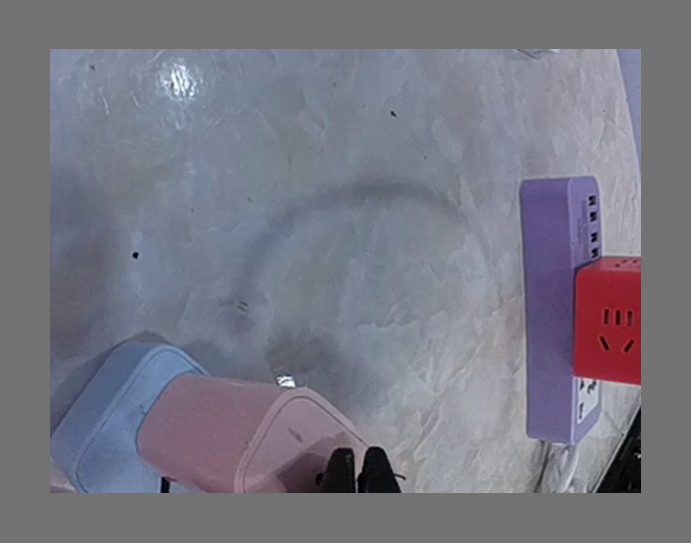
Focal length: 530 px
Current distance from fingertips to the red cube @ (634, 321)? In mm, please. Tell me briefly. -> Distance is 199 mm.
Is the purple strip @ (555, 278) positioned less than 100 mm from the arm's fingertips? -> No.
